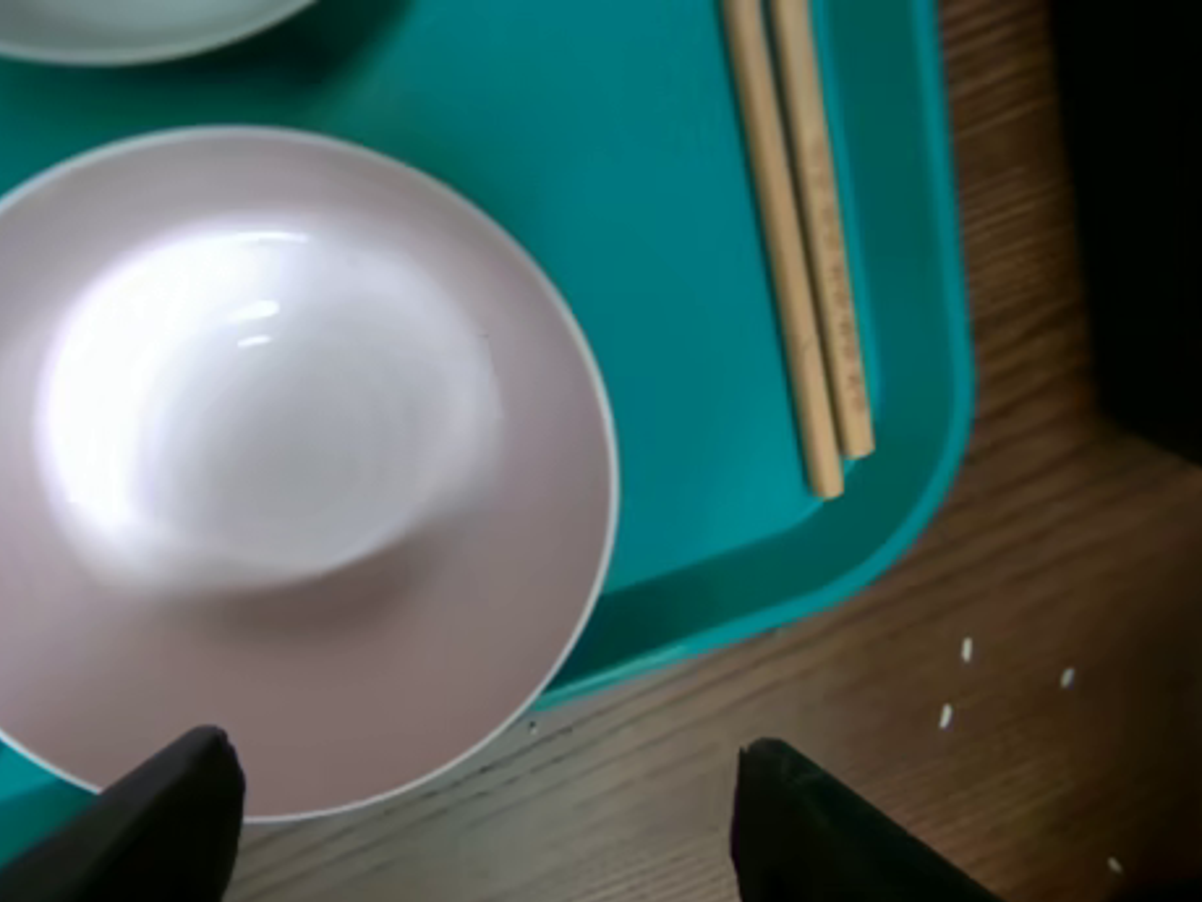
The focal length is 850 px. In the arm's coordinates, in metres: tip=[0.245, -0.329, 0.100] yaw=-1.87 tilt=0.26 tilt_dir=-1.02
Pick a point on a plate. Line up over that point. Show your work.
Plate: at (241, 443)
Spot straight below the gripper: (410, 514)
Gap right in the image ≈ -0.035 m
Gap up in the image ≈ 0.016 m
Image right, in the arm's axes = (cos(yaw), sin(yaw)) = (cos(-1.87), sin(-1.87)) = (-0.295, -0.956)
Image up, in the arm's axes = (-sin(yaw), cos(yaw)) = (0.956, -0.295)
Move = gap right · image right + gap up · image up = -0.035 · (-0.295, -0.956) + 0.016 · (0.956, -0.295) = (0.026, 0.029) m
Target = tip + move = (0.245, -0.329) + (0.026, 0.029) = (0.271, -0.300) m
Length of the move = √(0.026² + 0.029²) = 0.039 m
Already lined up (within 0.02 m)? 0.039 ≥ 0.02, so no
